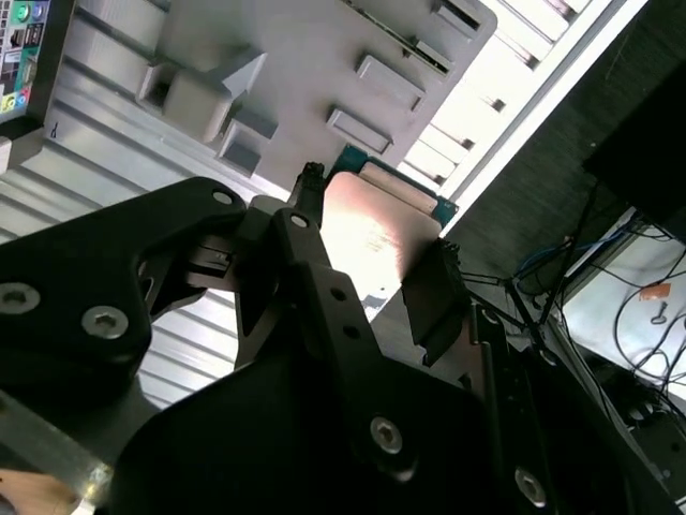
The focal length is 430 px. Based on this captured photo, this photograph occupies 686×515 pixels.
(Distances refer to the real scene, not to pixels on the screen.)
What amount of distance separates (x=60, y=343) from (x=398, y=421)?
50 mm

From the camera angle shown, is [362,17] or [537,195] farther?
[537,195]

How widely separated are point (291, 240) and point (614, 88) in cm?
135.2

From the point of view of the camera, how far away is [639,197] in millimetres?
1031

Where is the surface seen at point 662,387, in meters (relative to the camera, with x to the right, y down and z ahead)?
(1.223, 0.503, 1.597)

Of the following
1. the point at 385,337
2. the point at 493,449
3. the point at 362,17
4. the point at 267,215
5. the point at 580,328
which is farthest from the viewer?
the point at 385,337

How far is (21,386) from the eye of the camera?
0.187ft

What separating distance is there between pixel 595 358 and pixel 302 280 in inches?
71.27

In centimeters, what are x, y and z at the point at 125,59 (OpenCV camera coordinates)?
(-17.5, -15.9, 34.2)

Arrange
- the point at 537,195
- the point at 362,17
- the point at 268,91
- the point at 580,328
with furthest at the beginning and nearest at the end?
the point at 580,328
the point at 537,195
the point at 268,91
the point at 362,17

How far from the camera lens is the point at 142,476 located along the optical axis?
0.051m

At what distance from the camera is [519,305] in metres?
1.238

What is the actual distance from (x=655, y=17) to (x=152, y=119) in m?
1.253

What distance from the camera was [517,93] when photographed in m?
0.351

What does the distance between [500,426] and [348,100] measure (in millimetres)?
317

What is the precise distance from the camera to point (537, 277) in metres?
1.405

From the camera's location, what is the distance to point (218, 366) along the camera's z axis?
527mm

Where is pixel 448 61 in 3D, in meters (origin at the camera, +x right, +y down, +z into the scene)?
(0.079, -0.142, 0.311)

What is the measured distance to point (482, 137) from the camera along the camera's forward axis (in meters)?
0.371

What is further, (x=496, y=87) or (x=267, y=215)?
(x=496, y=87)

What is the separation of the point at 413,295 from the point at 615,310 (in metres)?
1.505

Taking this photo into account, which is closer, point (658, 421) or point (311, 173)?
point (311, 173)

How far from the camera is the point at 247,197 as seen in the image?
0.407 meters
